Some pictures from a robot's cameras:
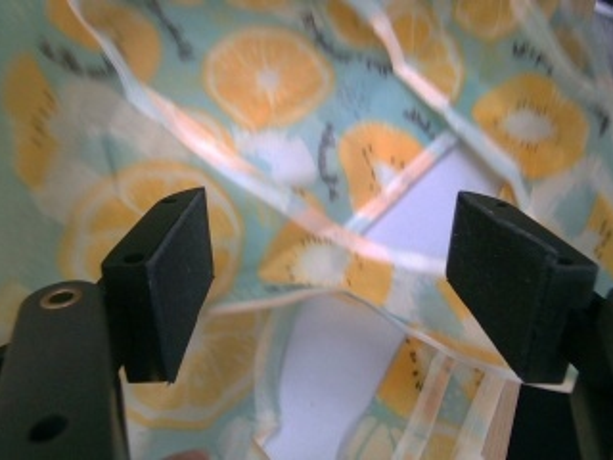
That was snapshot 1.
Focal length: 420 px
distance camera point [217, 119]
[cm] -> 16.1cm
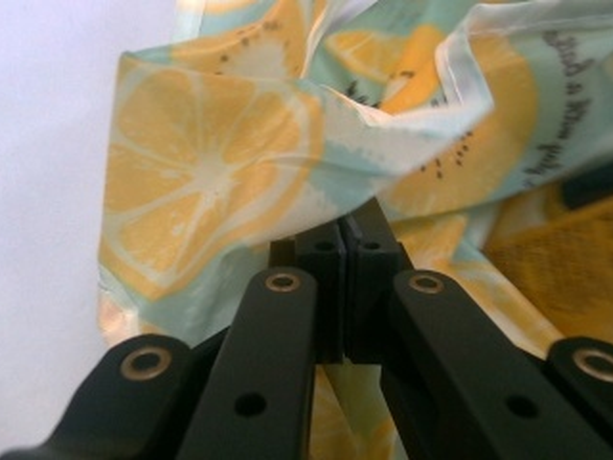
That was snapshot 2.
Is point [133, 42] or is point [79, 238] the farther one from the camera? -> point [133, 42]
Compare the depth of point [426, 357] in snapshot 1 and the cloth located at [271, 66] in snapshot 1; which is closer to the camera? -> point [426, 357] in snapshot 1
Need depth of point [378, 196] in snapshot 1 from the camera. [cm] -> 16.5cm
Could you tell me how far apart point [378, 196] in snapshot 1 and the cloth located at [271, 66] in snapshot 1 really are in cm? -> 7.0cm
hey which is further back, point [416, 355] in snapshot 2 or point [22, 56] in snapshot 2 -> point [22, 56] in snapshot 2
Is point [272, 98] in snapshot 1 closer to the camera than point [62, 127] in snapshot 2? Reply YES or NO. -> NO
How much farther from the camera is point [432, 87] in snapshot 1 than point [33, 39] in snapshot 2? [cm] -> 4.8cm
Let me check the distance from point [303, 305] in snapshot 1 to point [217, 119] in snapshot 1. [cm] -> 7.8cm
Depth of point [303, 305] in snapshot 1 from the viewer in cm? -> 14.7cm
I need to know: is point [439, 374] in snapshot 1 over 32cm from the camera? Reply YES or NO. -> NO
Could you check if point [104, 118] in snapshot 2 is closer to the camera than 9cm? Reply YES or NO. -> NO
